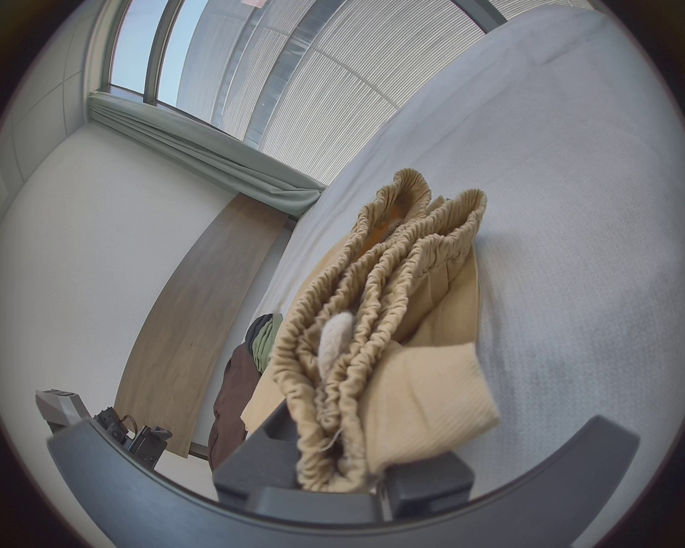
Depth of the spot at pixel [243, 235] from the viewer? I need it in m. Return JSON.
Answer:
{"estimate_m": 1.019}
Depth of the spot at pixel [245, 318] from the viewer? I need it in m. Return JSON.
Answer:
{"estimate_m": 0.863}
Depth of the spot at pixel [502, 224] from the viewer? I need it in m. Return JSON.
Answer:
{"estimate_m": 0.095}
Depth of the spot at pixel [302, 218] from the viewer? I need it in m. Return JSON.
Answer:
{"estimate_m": 1.090}
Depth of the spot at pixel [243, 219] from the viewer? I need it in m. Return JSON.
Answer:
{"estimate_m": 1.053}
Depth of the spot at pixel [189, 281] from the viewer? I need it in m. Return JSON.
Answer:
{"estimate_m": 0.764}
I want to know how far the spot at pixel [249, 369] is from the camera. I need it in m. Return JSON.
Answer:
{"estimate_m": 0.360}
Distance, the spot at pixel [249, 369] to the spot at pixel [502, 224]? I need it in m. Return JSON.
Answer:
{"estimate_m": 0.475}
